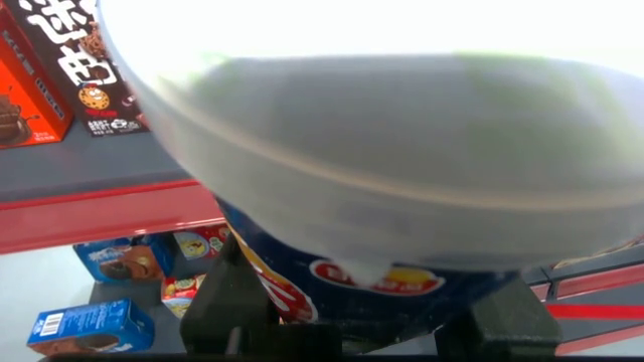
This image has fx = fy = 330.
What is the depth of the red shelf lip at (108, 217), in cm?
26.7
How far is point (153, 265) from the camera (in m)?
0.577
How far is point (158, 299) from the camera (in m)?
0.590
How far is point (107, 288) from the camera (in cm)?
60.0
